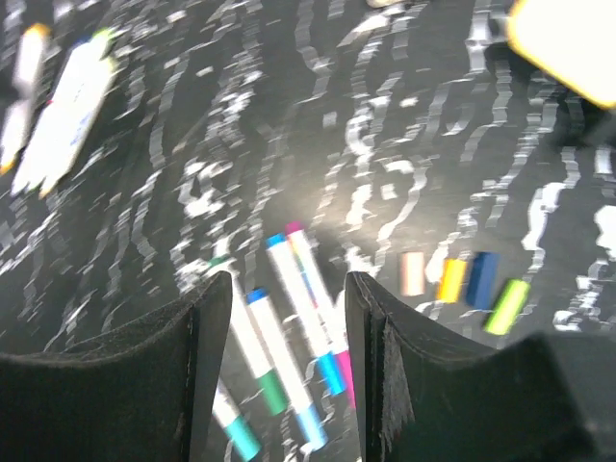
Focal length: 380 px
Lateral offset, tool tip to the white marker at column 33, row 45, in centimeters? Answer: 19.8 cm to the left
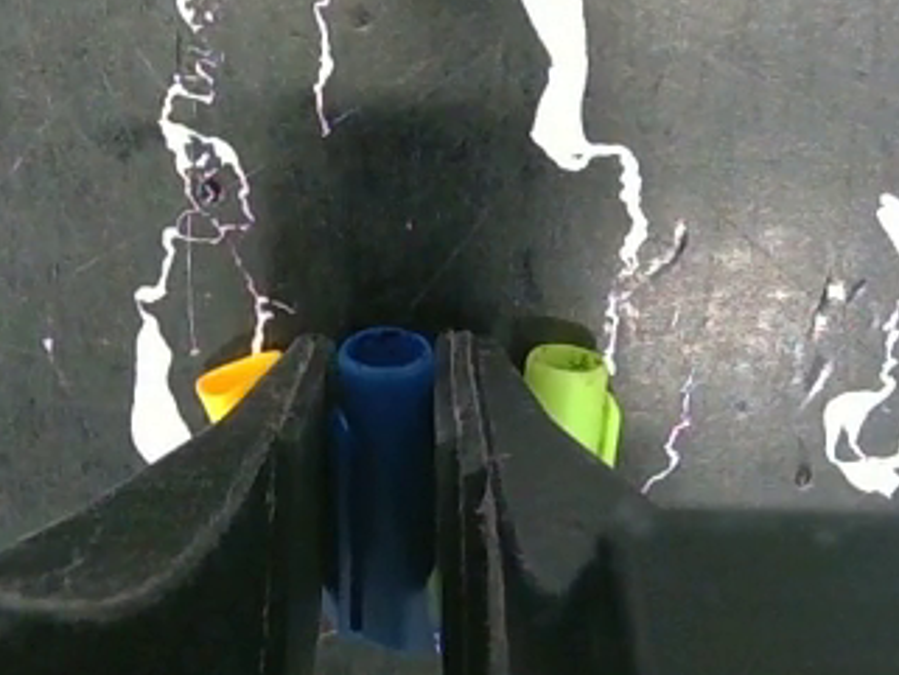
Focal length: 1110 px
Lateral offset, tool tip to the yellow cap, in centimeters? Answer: 2.4 cm to the left
